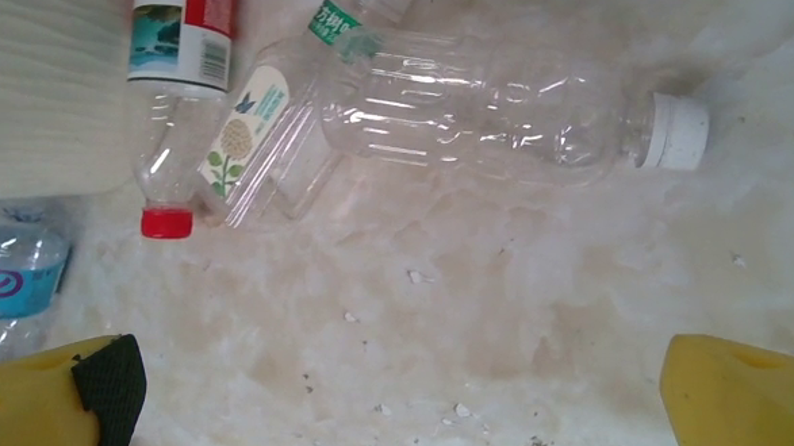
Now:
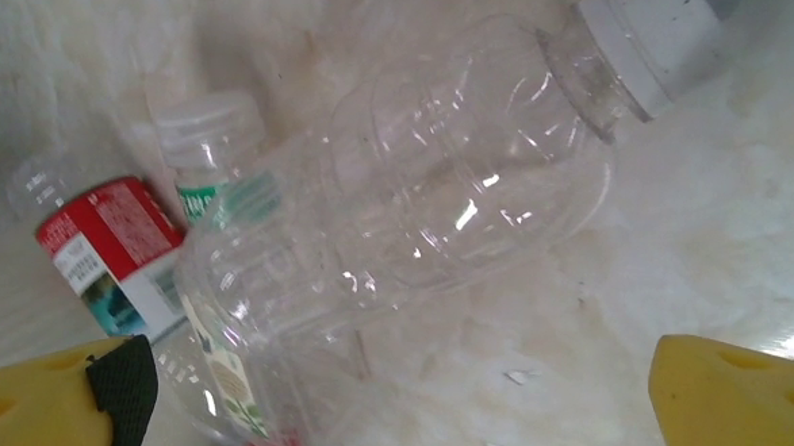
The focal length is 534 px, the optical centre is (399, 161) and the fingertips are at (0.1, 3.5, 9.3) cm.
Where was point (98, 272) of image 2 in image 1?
[176, 3]
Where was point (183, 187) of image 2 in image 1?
[335, 4]
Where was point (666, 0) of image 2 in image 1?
[694, 118]
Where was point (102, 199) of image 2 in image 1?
out of view
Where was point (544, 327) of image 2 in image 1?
[464, 254]
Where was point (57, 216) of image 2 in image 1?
out of view
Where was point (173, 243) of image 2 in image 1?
[229, 33]
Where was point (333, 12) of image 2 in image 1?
out of view
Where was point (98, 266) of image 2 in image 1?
[179, 0]
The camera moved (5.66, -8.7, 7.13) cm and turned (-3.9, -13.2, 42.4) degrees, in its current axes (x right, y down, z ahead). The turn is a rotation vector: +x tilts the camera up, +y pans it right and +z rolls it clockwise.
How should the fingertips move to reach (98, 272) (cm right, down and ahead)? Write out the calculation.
Match in image 1: (176, 3)
Lens distortion: small
Without the rotation = (176, 3) rotated by (3.9, 13.2, -42.4) degrees = (243, 119)
Disparity in y = 119 - 272 = -153 px
Pixels from centre = 119 - 161 = -42 px
Depth = (focal length * move down - pixels from centre * move ahead) / disparity = (534 * (-8.7) - (-42) * 7.13) / (-153) = (-4645.8 - (-299.46)) / (-153) = -4346.34 / (-153) = 28.4 cm
Right of the camera ~ -16.2 cm
Down from the camera ~ 6.0 cm
Offset = (right, down, depth) - fingertips = (-16.2, 6.0, 28.4) - (0.1, 3.5, 9.3) = (-16.3, 2.5, 19.1) cm
Between the fingers? no
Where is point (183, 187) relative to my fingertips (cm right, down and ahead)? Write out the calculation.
Match in image 1: (335, 4)
Lens distortion: small
Without the rotation = (335, 4) rotated by (3.9, 13.2, -42.4) degrees = (346, 12)
Disparity in y = 12 - 187 = -175 px
Pixels from centre = 12 - 161 = -149 px
Depth = (focal length * move down - pixels from centre * move ahead) / disparity = (534 * (-8.7) - (-149) * 7.13) / (-175) = (-4645.8 - (-1062.37)) / (-175) = -3583.43 / (-175) = 20.5 cm
Right of the camera = (x - centre x) * depth / focal length = (183 - 399) * 20.5 / 534 = -8.3 cm
Down from the camera = (y - centre y) * depth / focal length = (187 - 161) * 20.5 / 534 = 1.0 cm
Offset = (right, down, depth) - fingertips = (-8.3, 1.0, 20.5) - (0.1, 3.5, 9.3) = (-8.4, -2.5, 11.2) cm
Between the fingers? no
